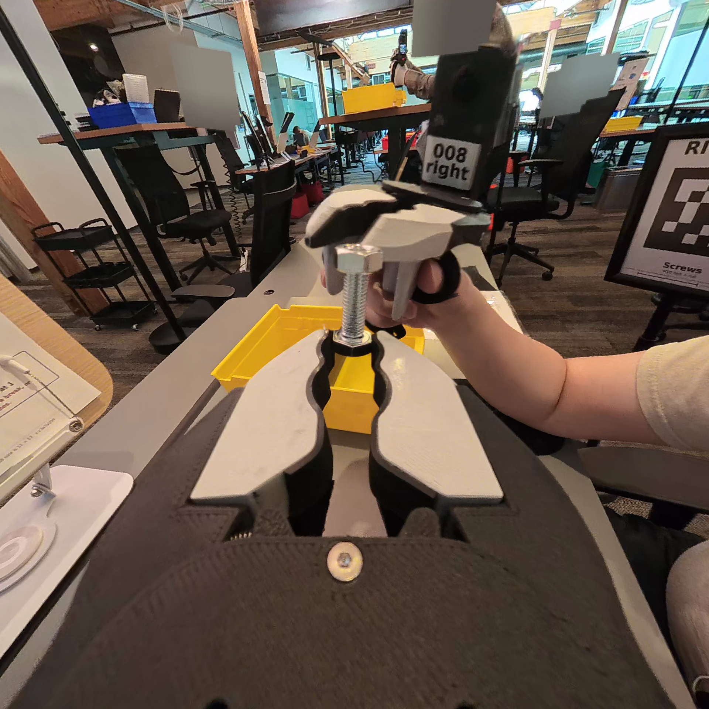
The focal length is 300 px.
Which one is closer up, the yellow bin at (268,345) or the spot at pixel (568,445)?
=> Going with the spot at pixel (568,445).
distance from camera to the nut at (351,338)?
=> Looks like 124 mm.
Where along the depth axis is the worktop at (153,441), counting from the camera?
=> Depth: 476 mm.
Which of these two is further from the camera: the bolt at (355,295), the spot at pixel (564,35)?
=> The spot at pixel (564,35) is further.
